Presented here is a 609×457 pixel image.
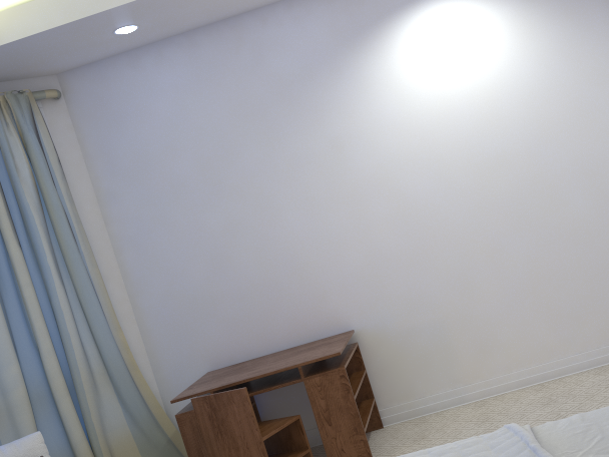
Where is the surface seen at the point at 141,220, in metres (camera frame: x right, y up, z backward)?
(-0.94, 0.04, -5.28)

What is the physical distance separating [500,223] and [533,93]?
0.75 m

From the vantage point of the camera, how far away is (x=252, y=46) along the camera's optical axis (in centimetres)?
514

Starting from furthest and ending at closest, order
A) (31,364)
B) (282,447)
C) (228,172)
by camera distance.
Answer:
(228,172)
(31,364)
(282,447)

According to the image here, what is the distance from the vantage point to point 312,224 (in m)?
5.13

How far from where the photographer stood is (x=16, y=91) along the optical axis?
5.17 meters

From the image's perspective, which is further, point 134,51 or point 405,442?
point 134,51

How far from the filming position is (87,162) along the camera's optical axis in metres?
5.31

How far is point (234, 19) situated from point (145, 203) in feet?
3.85

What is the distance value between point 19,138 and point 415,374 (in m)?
2.56

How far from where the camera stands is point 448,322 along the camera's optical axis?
503 cm

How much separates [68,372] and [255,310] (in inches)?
42.7

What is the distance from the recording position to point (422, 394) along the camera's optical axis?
5.07 meters

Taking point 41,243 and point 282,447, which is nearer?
point 282,447

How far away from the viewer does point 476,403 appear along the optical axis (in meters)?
4.96

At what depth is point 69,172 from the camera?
17.2 feet

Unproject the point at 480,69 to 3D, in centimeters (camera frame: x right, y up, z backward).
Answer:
(98, 89, -495)

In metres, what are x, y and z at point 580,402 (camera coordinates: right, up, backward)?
(1.38, -0.87, -4.31)

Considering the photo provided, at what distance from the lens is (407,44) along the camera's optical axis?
5.01 m

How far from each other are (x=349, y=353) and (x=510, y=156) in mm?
1428

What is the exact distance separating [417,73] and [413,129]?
12.3 inches

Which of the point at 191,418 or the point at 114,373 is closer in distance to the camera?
the point at 191,418

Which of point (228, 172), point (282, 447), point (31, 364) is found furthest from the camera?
point (228, 172)
